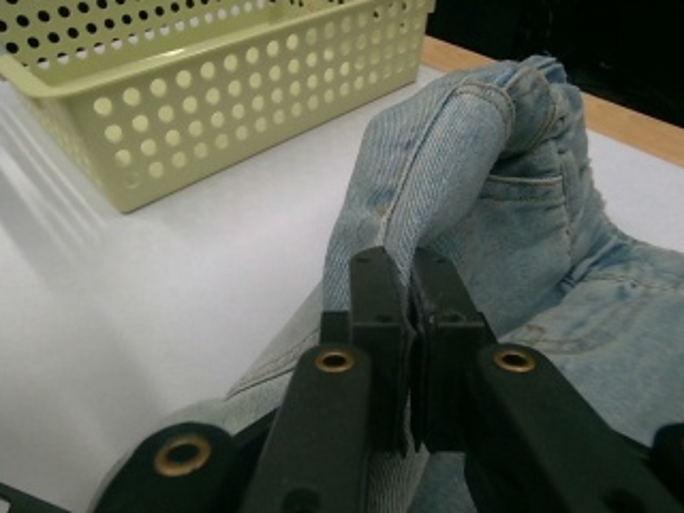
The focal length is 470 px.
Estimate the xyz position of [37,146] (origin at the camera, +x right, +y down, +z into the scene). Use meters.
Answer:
(-0.219, -0.079, 0.340)

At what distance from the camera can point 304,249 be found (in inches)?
10.33

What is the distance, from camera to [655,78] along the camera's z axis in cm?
149.2

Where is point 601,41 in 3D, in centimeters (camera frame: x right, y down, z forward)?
(90.8, -75.1, 158.4)

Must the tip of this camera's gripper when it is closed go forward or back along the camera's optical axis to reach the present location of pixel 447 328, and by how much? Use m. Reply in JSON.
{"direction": "back", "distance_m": 0.034}

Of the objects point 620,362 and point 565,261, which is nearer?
point 620,362

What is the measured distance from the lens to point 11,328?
0.228m

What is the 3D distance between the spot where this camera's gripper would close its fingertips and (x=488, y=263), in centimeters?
9.4

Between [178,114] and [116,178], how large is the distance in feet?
0.166

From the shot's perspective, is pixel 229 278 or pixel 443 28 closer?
pixel 229 278

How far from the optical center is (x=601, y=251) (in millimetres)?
228

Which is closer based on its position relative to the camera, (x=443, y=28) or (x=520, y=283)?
(x=520, y=283)

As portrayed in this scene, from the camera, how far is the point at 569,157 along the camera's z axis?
0.192 meters

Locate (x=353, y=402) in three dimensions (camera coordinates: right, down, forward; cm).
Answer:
(0.2, 1.9, 6.2)

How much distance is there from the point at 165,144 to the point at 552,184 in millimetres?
212

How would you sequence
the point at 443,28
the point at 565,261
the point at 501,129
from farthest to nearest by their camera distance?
the point at 443,28 → the point at 565,261 → the point at 501,129

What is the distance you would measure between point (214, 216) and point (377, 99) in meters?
0.178

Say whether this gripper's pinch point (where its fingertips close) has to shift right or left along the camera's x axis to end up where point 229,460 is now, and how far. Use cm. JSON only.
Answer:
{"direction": "left", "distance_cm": 2.6}

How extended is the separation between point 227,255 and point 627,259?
209 millimetres

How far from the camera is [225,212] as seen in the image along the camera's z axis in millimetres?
285

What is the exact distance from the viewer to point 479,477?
0.235ft

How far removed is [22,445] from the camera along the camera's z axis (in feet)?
0.616

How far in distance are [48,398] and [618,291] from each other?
0.259m

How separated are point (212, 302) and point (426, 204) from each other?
0.142 metres

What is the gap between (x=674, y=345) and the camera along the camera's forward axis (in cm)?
18.6

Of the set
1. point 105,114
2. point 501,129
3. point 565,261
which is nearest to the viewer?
point 501,129

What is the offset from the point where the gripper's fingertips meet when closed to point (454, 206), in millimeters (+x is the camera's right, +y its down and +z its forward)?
(22, -22, 29)
